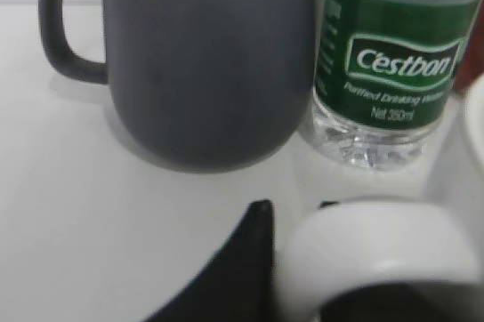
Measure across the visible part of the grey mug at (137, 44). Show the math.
Actual size ≈ 12.4 cm
Opposite edges: (43, 44), (314, 44)
Size in pixels = 314 − 43 = 271 px
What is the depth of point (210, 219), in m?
0.165
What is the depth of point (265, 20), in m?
0.151
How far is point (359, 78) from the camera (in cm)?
16.7
